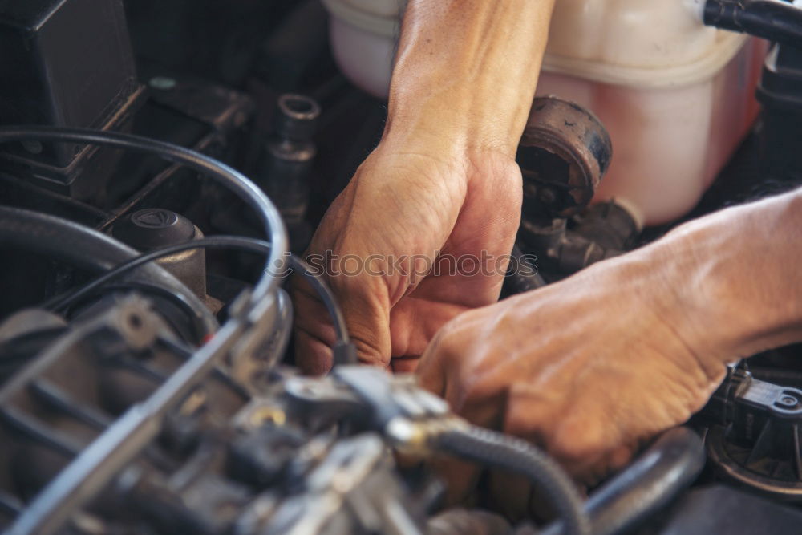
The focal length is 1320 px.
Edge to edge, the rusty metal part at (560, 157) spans forty-nine millimetres.
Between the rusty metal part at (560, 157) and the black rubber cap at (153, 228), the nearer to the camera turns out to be the black rubber cap.
